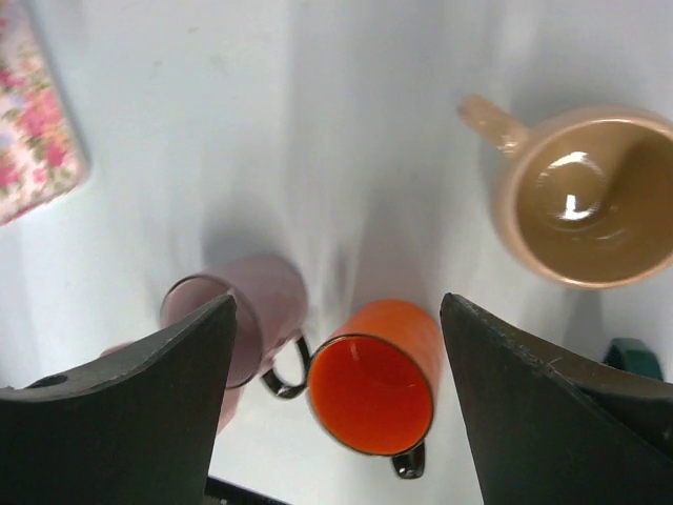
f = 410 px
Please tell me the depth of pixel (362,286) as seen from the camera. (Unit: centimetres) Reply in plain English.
From the lens, pixel (362,286) is about 34.4 centimetres away.
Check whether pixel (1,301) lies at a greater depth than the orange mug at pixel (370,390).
Yes
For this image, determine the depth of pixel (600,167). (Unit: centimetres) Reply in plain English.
The camera is separated from pixel (600,167) by 25.7 centimetres.
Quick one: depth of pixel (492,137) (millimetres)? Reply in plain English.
Along the camera's viewing axis, pixel (492,137) is 221 millimetres out.
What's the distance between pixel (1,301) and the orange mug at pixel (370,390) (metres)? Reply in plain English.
The real-world distance between pixel (1,301) and the orange mug at pixel (370,390) is approximately 0.488 metres.
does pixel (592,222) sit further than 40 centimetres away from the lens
No
